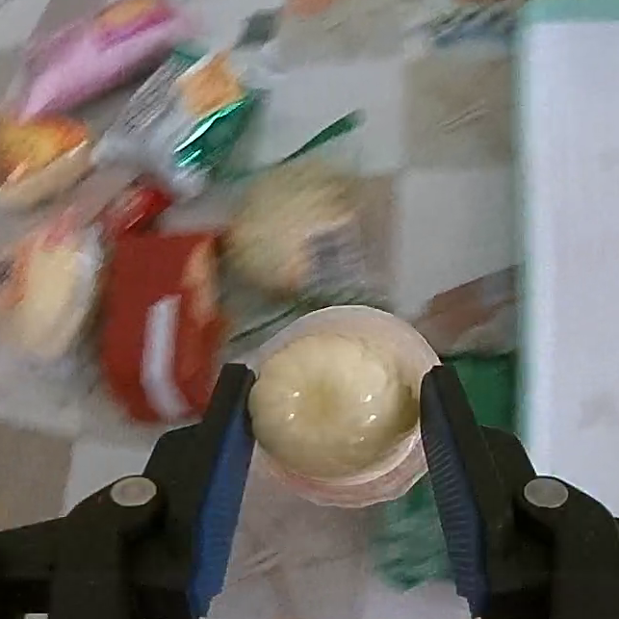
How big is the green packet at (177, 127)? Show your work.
Real size ≈ 6.3 cm
Opposite edges: (147, 170), (229, 58)
Apparent size = √((229 - 147)² + (170 - 58)²) = 139 px
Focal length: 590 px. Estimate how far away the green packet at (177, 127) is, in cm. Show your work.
Depth = focal length · real size / apparent size = 590 · 6.3 / 139 = 26.7 cm
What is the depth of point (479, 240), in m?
0.218
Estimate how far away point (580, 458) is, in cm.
17.3
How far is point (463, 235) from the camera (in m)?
0.221
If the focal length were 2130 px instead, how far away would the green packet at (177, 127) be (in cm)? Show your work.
Depth = focal length · real size / apparent size = 2130 · 6.3 / 139 = 96.5 cm
